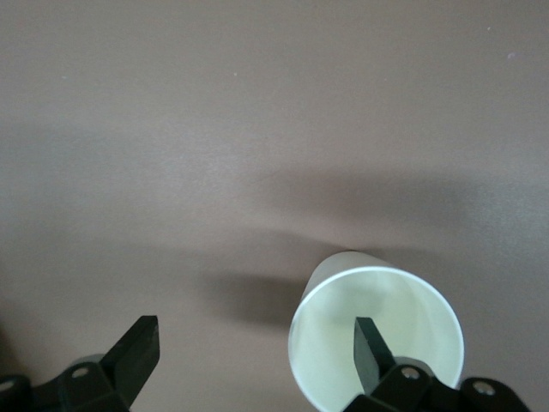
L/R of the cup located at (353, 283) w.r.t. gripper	Right.
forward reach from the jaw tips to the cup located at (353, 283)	6.3 cm.
